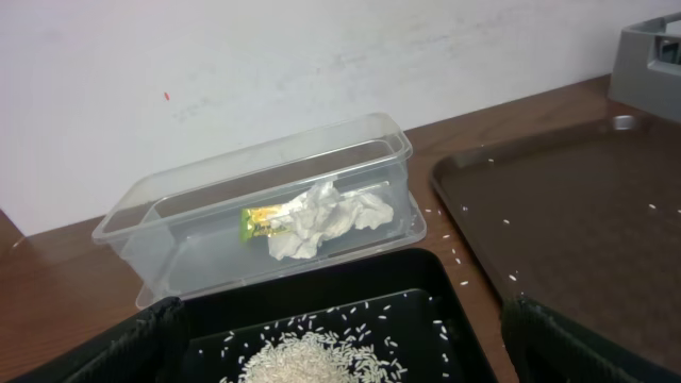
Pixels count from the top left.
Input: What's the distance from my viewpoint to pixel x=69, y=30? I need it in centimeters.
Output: 49.1
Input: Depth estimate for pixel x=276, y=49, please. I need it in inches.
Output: 21.1
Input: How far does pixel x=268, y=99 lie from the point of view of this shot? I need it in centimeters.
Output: 56.9
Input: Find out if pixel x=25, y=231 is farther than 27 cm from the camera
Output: Yes
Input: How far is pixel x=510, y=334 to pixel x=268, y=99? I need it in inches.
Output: 21.4
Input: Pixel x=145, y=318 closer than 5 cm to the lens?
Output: No
